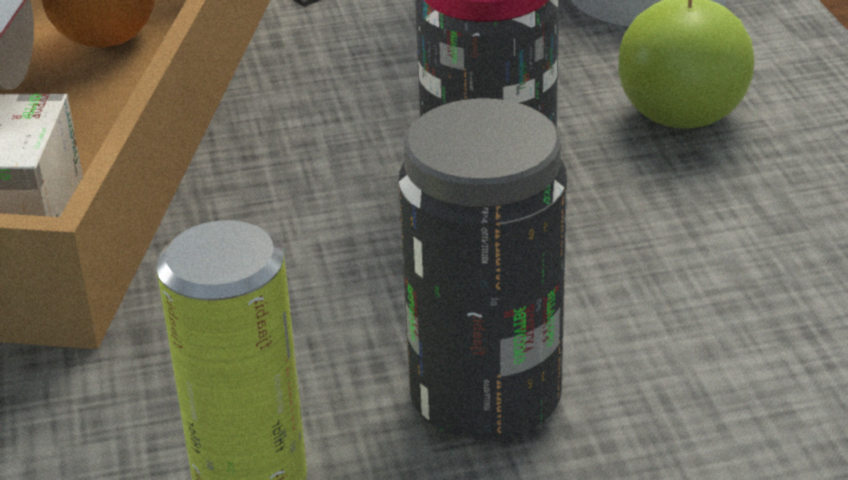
Prompt: How much more depth does the surface at (687, 54) have than the can at pixel (233, 352)?
[A] 3.8 inches [B] 17.3 inches [C] 10.5 inches [D] 6.3 inches
Response: C

Prompt: Can you tell if the surface at (301, 3) is more than 20 inches away from the camera?
[A] Yes [B] No
Response: A

Prompt: Measure the can at pixel (233, 352) to the surface at (245, 414), straight line.
[A] 0.7 inches [B] 0.4 inches [C] 1.4 inches [D] 0.2 inches
Response: C

Prompt: Which is further into the scene, the surface at (773, 219) or the surface at (2, 460)?
[A] the surface at (2, 460) [B] the surface at (773, 219)
Response: B

Prompt: quick check: the jar at pixel (484, 266) or the surface at (596, 21) closer to cam?
[A] the surface at (596, 21) [B] the jar at pixel (484, 266)
Response: B

Prompt: Give me the range from the camera to the surface at (636, 330).
[A] 10.0 inches [B] 17.9 inches [C] 32.1 inches
Response: C

